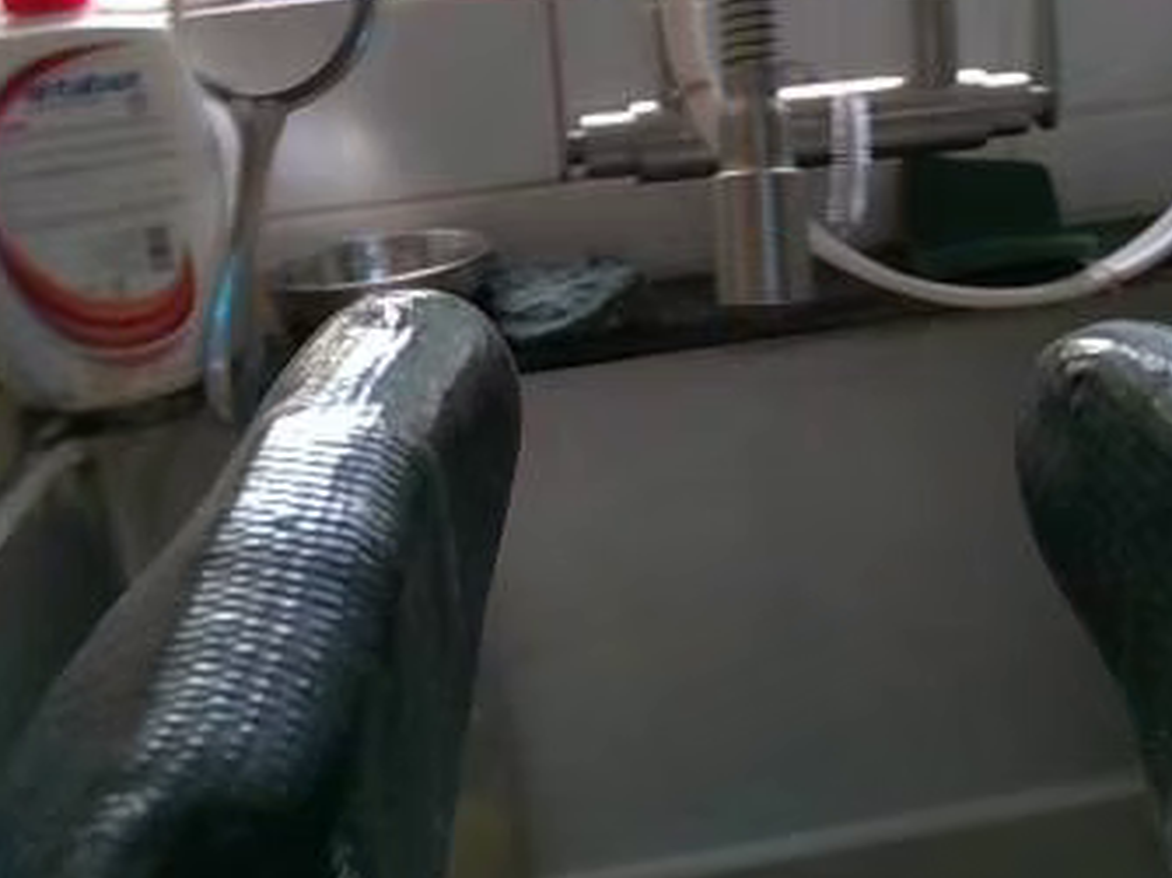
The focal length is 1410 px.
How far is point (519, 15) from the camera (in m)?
0.56
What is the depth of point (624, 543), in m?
0.56
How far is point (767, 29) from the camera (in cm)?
35.7
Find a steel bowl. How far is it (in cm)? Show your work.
Position in the image: (449, 264)
Edge pixels: (278, 297), (489, 248)
Size in the image = √((489 - 278)² + (297 - 248)²) = 217 px
Real size ≈ 8.2 cm
Depth = focal length × real size / size in the image = 1410 × 8.2 / 217 = 53.3 cm
